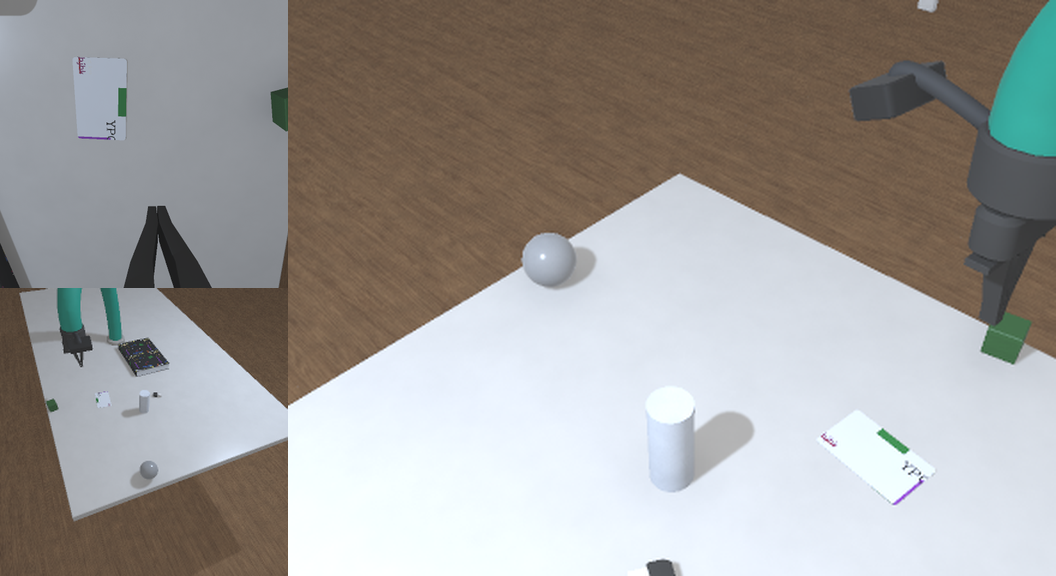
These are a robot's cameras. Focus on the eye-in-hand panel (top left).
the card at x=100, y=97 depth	11 in
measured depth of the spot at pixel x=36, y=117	11 in
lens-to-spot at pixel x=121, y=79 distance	11 in
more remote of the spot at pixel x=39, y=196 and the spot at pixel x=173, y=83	the spot at pixel x=39, y=196
